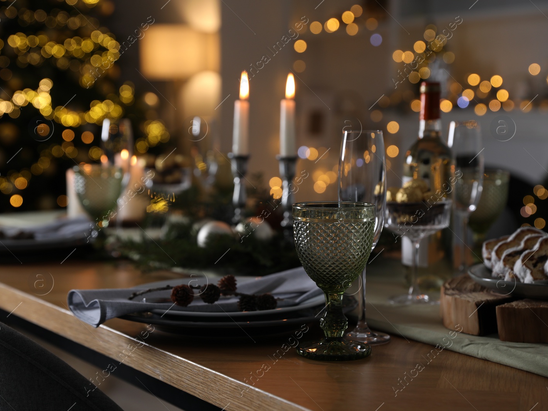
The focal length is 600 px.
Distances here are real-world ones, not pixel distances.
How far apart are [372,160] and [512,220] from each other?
113cm

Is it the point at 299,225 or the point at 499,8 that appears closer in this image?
the point at 299,225

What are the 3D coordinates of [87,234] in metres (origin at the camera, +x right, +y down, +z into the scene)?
(-0.40, 0.06, 1.27)

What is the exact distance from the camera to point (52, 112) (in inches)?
143

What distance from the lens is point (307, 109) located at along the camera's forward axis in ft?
13.7

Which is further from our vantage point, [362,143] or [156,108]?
[156,108]

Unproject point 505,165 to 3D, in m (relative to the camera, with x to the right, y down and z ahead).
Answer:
(1.36, -0.23, 3.50)

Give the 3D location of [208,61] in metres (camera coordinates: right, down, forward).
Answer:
(-0.47, -1.04, 4.30)

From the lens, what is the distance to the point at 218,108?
421 centimetres

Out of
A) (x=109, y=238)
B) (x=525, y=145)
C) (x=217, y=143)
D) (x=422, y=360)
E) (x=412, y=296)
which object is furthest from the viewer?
(x=217, y=143)

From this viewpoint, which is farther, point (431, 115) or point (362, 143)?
point (431, 115)

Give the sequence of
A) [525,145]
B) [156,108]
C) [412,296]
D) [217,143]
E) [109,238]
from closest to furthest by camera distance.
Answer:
[412,296], [109,238], [525,145], [217,143], [156,108]

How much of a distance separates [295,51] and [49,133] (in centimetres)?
173

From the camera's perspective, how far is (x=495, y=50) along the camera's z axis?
143 inches

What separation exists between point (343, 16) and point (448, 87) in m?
0.85

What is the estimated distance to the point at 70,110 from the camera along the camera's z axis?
3732mm

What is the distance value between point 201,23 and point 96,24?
0.75m

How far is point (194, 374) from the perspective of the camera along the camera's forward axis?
1.96 feet

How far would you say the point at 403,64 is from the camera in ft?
12.2

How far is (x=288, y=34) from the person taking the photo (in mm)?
3918

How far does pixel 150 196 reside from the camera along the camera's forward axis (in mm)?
1454

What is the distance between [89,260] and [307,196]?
2916 mm

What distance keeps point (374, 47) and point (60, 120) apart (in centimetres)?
208
